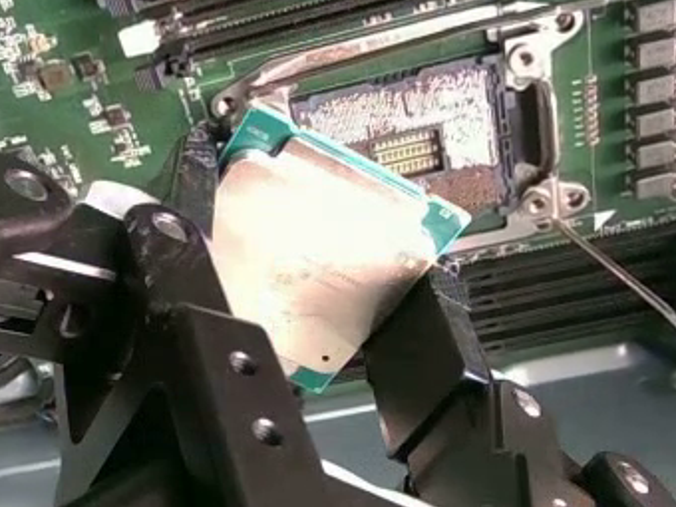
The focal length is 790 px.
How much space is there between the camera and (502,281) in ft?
0.872

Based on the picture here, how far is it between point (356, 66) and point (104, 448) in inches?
5.87

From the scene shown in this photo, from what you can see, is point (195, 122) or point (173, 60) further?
point (195, 122)

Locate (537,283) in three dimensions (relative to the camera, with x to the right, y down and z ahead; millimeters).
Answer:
(65, 10, 268)

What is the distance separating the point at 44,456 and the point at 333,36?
0.194 meters

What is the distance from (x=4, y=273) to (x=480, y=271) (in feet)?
0.612

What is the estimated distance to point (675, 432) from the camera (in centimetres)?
25.5

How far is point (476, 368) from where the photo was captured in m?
0.128

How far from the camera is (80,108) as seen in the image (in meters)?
0.222

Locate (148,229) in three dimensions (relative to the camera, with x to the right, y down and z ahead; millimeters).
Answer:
(-28, -3, 112)

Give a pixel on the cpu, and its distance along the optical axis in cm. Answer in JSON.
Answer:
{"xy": [319, 255], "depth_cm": 14.4}

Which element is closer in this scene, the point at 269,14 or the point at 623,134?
the point at 269,14

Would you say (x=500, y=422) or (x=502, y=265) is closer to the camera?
(x=500, y=422)

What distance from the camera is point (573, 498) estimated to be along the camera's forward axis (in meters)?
0.103

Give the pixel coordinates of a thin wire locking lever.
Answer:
(647, 303)

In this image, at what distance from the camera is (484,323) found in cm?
27.5

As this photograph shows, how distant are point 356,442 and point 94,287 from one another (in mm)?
179

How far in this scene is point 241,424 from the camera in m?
0.078

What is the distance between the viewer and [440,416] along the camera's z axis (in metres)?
0.130
